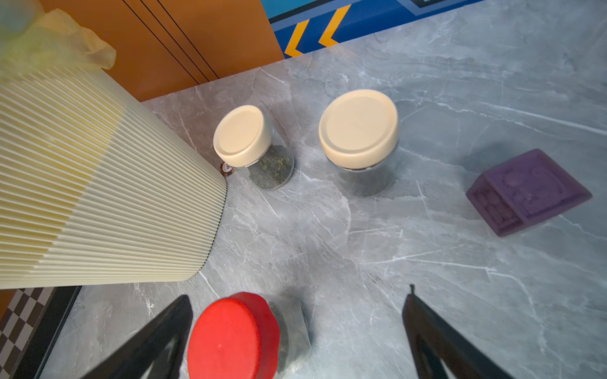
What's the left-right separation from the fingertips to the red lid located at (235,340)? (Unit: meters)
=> 0.05 meters left, roughly.
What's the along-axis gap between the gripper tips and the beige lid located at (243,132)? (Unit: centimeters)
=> Around 22 centimeters forward.
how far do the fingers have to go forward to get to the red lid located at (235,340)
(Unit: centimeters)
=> It's 3 centimeters.
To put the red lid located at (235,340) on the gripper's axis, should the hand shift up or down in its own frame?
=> Move down.
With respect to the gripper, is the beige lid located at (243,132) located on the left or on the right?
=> Left.
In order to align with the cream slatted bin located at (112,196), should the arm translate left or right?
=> Left!
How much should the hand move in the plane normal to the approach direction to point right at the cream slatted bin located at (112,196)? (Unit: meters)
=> Shift 0.20 meters left and 0.02 meters down.
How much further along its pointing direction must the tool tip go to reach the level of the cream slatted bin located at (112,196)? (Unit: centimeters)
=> About 13 centimeters along the axis.
